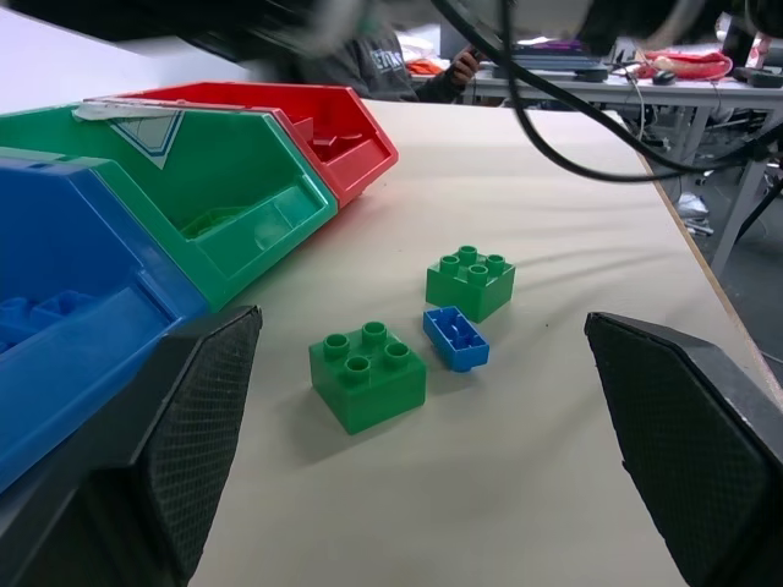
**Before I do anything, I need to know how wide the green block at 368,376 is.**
The green block at 368,376 is roughly 3.9 centimeters across.

